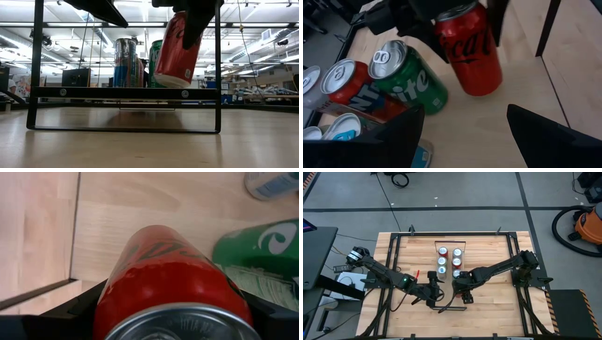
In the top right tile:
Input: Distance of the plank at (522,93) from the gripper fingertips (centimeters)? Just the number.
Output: 15.2
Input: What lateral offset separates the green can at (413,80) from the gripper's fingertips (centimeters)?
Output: left 5.8
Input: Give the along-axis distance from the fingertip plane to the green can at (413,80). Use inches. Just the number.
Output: 2.8
